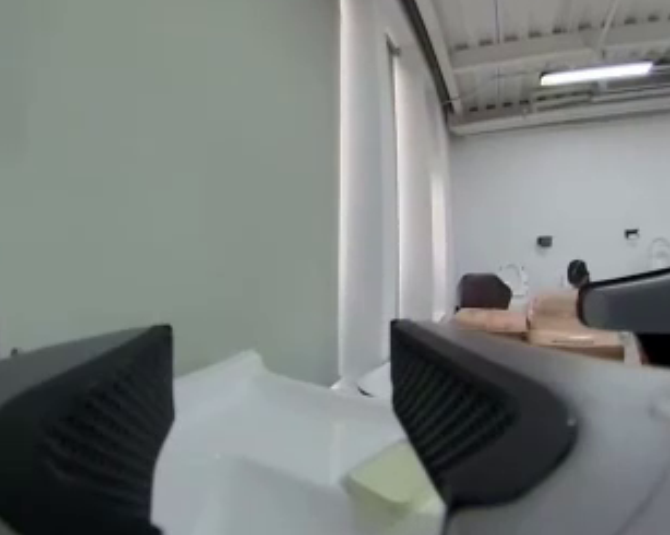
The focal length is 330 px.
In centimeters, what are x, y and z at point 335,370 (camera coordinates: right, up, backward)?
(0.5, -41.4, -137.2)

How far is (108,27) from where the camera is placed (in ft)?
1.218

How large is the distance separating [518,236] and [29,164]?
439.7 cm

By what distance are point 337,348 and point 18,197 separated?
1.217 m

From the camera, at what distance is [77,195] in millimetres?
397

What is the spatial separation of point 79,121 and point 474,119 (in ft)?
13.758

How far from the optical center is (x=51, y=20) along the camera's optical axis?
0.931 ft

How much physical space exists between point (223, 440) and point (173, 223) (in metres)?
0.383

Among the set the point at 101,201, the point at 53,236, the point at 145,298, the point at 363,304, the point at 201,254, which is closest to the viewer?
the point at 53,236

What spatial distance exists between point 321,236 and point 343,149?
428 millimetres

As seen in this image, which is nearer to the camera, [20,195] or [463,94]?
[20,195]

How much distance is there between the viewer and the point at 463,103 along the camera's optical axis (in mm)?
3596

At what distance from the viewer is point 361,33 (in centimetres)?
129.8

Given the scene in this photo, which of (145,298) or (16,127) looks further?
(145,298)

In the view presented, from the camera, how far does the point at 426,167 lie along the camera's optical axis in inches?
86.76

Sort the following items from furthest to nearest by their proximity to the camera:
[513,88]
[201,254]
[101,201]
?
[513,88]
[201,254]
[101,201]

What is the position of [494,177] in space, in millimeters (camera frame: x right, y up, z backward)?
(2001, 1011, -3868)

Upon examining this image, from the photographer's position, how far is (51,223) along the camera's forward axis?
1.206 feet

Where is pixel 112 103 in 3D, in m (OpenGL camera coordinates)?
(-0.369, 0.254, -0.418)

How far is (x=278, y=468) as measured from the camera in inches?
15.70

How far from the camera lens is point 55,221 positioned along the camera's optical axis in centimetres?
37.3

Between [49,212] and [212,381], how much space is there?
0.368m

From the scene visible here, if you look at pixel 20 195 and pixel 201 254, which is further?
pixel 201 254
